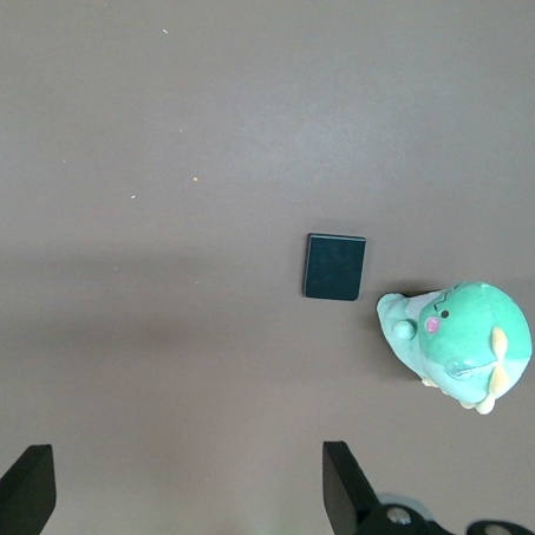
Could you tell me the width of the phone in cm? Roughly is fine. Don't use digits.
Eight centimetres
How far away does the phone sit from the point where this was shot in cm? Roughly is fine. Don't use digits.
Fifty-nine centimetres
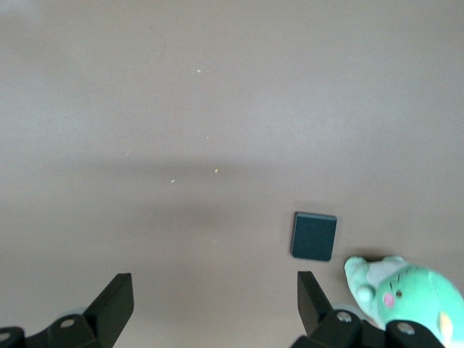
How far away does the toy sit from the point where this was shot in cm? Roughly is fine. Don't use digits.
Thirty-five centimetres
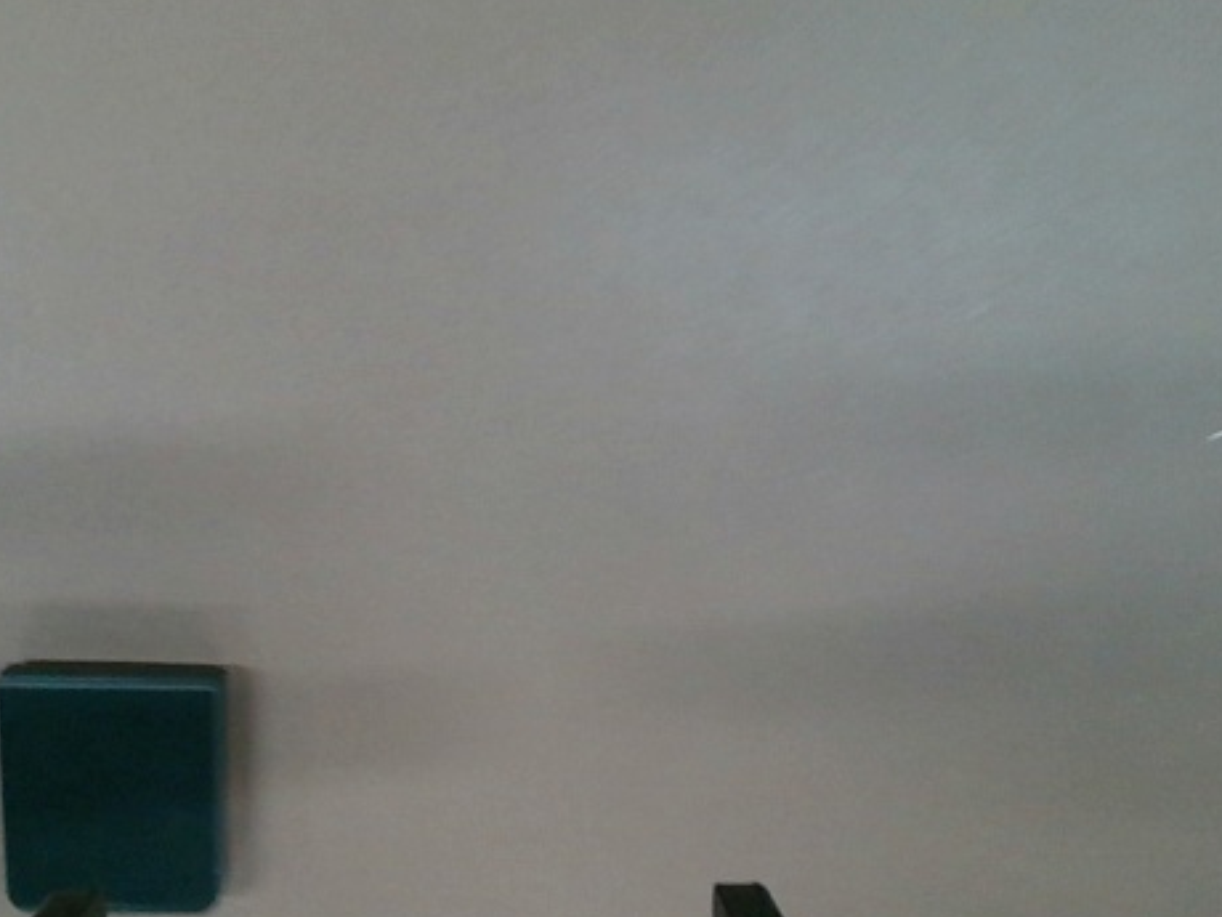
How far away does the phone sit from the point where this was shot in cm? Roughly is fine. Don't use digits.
Thirty-three centimetres
